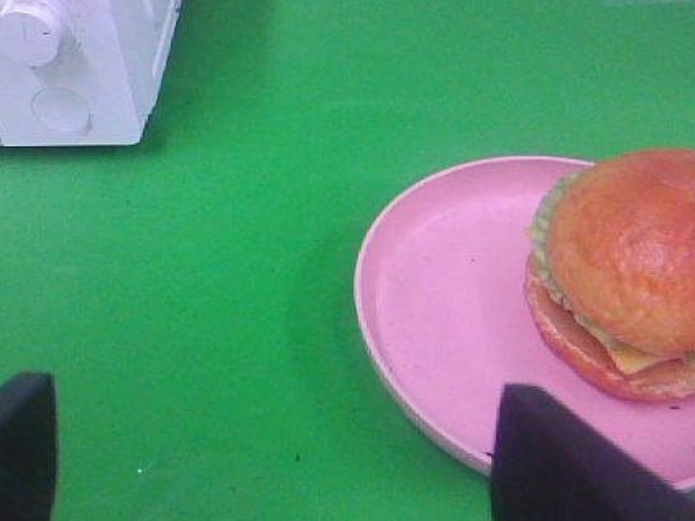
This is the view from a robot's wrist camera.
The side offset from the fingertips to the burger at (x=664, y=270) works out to 6.3 in right.
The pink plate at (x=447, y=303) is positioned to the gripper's right.
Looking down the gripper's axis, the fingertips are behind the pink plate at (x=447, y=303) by 11.6 in.
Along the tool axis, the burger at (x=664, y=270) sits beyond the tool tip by 8.0 in.
